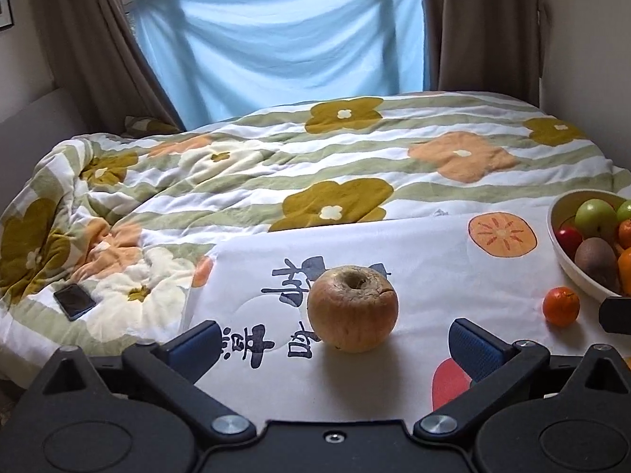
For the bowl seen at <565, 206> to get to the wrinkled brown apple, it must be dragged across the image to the left.
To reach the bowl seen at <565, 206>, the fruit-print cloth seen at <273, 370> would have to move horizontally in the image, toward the right.
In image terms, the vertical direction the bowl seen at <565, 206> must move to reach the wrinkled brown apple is down.
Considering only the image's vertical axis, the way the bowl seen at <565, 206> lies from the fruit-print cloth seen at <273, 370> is up.
